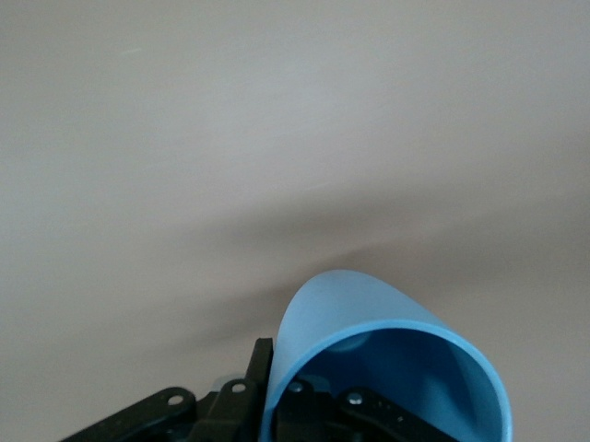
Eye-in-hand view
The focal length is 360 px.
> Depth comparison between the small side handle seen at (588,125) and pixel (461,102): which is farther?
This photo doesn't show any small side handle.
> cup visible?
yes
